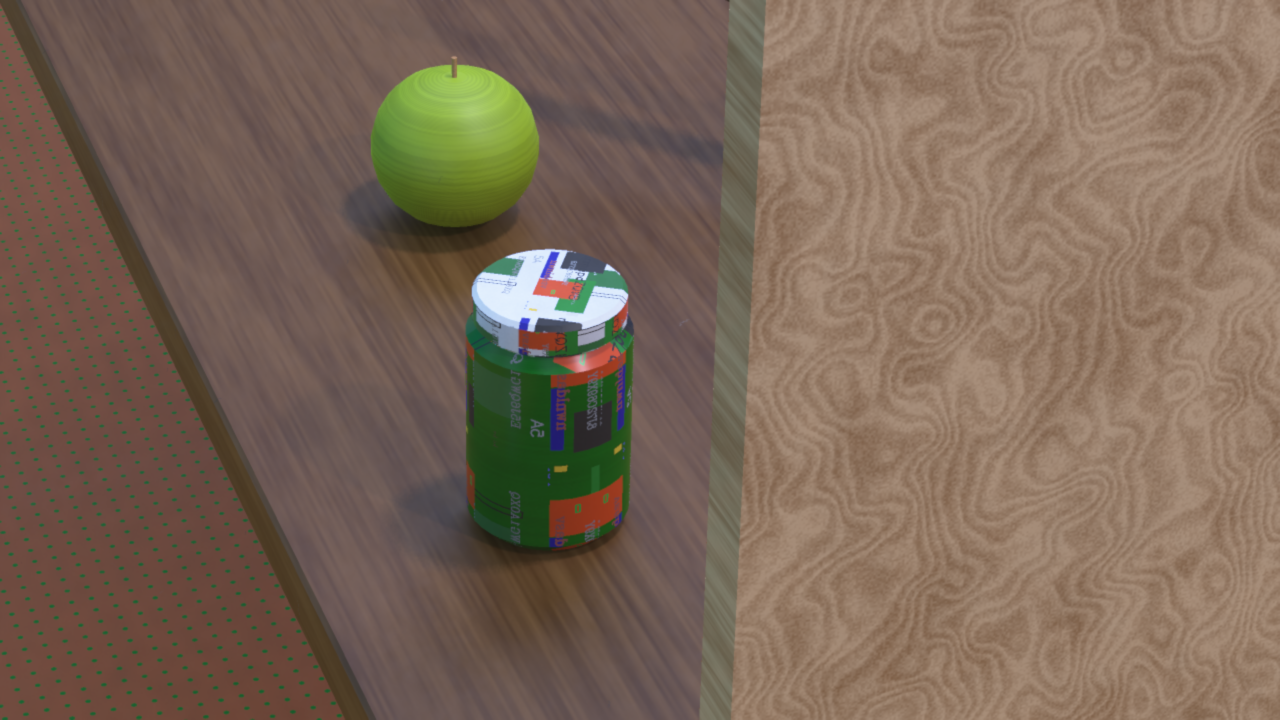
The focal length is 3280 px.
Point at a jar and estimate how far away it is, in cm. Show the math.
Position in the image: (549, 399)
Opposite edges: (549, 250), (549, 549)
Apparent size = 549 - 250 = 299 px
Real size ≈ 12.2 cm
Depth = focal length · real size / apparent size = 3280 · 12.2 / 299 = 133.8 cm
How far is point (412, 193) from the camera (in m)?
1.538
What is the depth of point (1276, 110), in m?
0.784
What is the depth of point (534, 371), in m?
1.298
